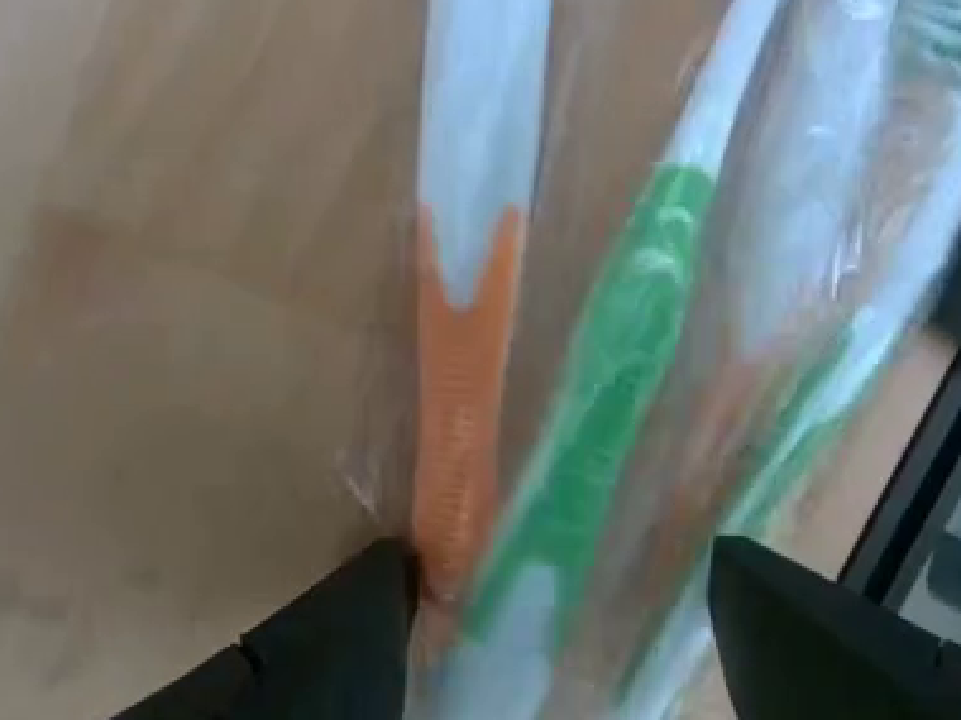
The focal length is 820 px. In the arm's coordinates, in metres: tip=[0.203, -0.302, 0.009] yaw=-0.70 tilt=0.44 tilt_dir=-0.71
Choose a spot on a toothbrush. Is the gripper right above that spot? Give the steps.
Toothbrush: at (464, 425)
Spot straight below the gripper: (517, 529)
Gap right in the picture ≈ -0.007 m
Gap up in the picture ≈ 0.016 m
Picture right, in the arm's axes = (cos(yaw), sin(yaw)) = (cos(-0.70), sin(-0.70)) = (0.765, -0.644)
Picture up, in the arm's axes = (-sin(yaw), cos(yaw)) = (0.644, 0.765)
Move = gap right × picture right + gap up × picture up = -0.007 × (0.765, -0.644) + 0.016 × (0.644, 0.765) = (0.005, 0.017) m
New position = tip + move = (0.203, -0.302) + (0.005, 0.017) = (0.208, -0.285) m
Distance to move = √(0.005² + 0.017²) = 0.018 m
Lined up (within 0.02 m)? 0.018 < 0.02, so yes
